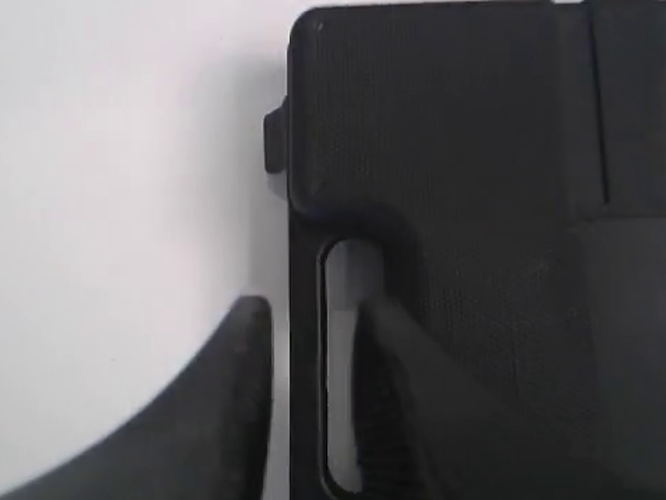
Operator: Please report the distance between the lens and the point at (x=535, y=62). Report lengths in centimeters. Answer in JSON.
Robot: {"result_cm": 26.1}
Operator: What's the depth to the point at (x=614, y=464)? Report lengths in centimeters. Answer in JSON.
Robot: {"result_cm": 24.3}
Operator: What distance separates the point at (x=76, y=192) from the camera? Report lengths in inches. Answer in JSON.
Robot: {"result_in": 12.5}
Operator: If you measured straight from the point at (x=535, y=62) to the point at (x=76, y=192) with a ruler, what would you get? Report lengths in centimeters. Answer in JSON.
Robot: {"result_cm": 20.9}
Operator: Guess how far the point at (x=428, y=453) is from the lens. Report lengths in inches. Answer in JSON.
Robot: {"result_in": 2.8}
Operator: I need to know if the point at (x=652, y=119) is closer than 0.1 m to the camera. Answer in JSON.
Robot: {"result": false}
